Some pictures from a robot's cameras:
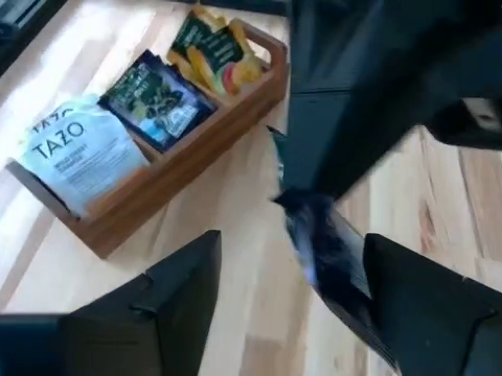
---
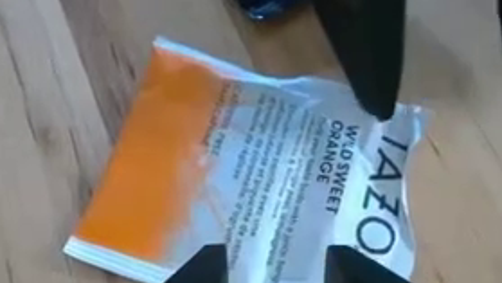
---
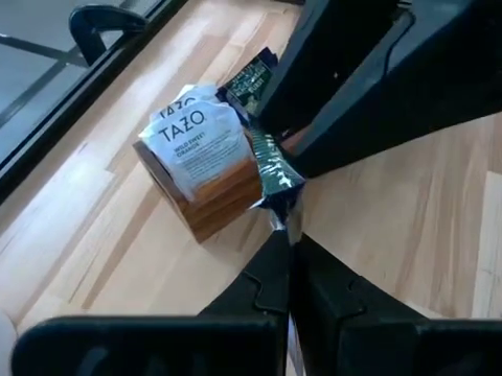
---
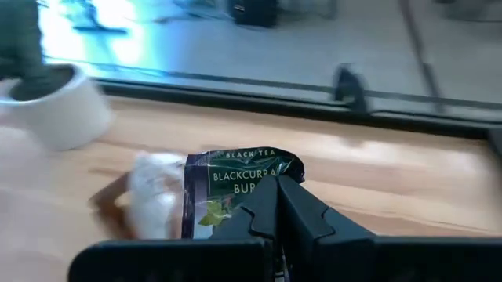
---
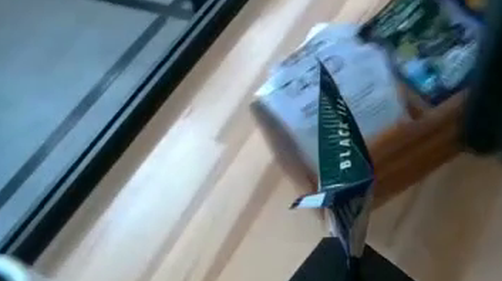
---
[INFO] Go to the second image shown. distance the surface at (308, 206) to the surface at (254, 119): 2.7 cm
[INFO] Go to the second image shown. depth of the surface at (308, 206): 14.7 cm
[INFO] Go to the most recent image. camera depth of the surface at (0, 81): 237.8 cm
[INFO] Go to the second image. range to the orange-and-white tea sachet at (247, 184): 14.8 cm
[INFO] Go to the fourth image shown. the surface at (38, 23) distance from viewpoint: 25.7 cm
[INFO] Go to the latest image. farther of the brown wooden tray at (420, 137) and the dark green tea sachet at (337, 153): the brown wooden tray
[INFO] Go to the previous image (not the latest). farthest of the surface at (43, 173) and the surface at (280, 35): the surface at (280, 35)
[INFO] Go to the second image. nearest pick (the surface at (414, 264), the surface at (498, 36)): the surface at (414, 264)
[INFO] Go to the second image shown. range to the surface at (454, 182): 15.7 cm
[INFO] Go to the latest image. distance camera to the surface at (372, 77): 25.5 cm
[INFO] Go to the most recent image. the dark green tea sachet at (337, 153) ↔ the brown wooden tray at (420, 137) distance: 18.0 cm
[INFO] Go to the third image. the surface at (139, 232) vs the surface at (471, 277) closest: the surface at (471, 277)
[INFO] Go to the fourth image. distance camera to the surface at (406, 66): 216.0 cm
